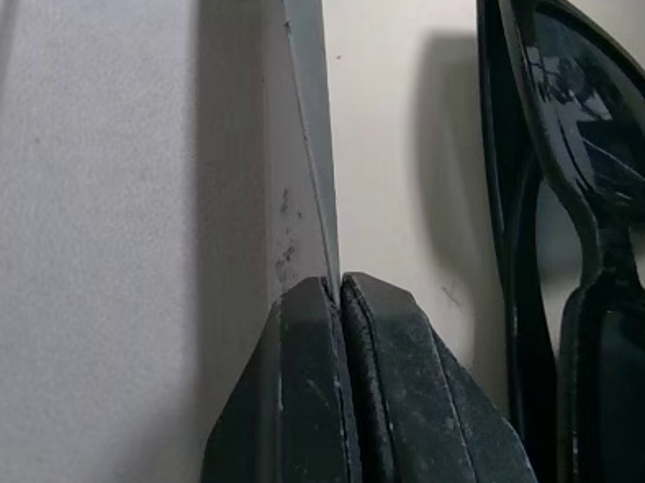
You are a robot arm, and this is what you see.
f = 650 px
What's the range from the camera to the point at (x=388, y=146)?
Depth: 0.14 metres.
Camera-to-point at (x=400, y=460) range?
Roughly 0.06 metres from the viewpoint.
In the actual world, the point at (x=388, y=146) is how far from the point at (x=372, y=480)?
I get 0.09 metres.
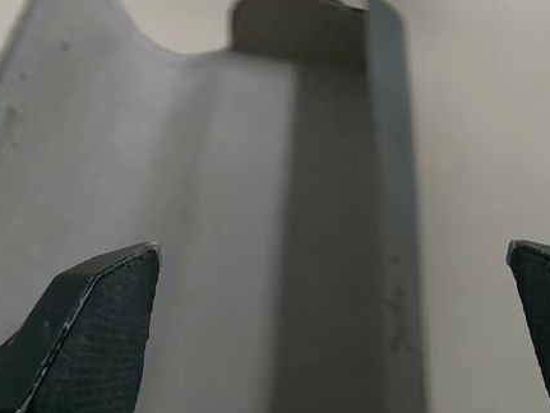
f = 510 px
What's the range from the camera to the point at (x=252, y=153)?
Depth: 0.15 metres.
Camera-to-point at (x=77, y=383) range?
Roughly 0.07 metres from the viewpoint.
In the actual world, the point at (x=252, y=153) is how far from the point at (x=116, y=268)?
I get 0.07 metres.
